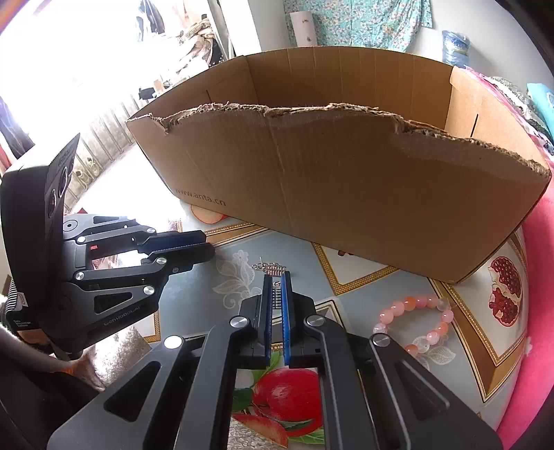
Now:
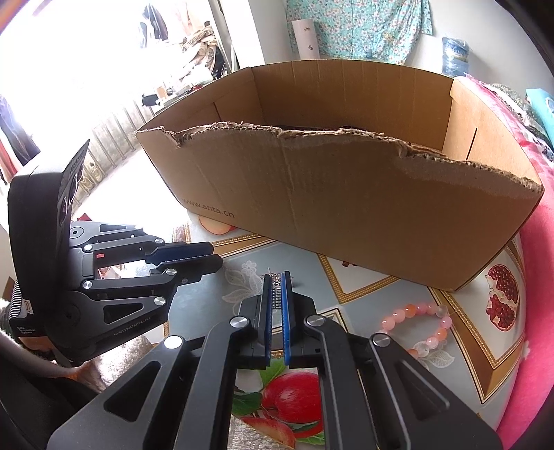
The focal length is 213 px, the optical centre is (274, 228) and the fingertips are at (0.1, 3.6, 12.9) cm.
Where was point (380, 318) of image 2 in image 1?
[378, 311]
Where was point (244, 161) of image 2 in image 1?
[233, 145]
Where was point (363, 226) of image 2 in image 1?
[362, 215]
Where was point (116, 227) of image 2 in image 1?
[109, 218]
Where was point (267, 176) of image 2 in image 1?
[257, 161]
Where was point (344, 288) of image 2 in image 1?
[340, 279]
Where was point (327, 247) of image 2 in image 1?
[321, 236]
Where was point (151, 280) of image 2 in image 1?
[142, 270]
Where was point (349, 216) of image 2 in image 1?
[347, 204]
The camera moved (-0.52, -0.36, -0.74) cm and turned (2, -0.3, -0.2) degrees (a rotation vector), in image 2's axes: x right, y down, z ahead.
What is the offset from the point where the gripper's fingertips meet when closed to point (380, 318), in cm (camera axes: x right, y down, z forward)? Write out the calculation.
Same point in image 1: (378, 311)
Lens distortion: too large to triangulate
Depth ≈ 12.8 cm
Right of the camera ≈ 7.5 cm
Down from the camera ≈ 6.3 cm
From the fingertips = (right, down, depth) − fingertips = (7.5, 6.3, 12.8) − (0.1, 3.6, 12.9) = (7.4, 2.7, -0.1) cm
If I closed now, would that point be between the fingertips? no
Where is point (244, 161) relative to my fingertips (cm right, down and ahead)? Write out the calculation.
Same point in image 1: (233, 145)
Lens distortion: too large to triangulate
Depth ≈ 12.1 cm
Right of the camera ≈ -1.8 cm
Down from the camera ≈ -4.0 cm
From the fingertips = (right, down, depth) − fingertips = (-1.8, -4.0, 12.1) − (0.1, 3.6, 12.9) = (-1.9, -7.6, -0.8) cm
If I closed now, would that point be between the fingertips? no
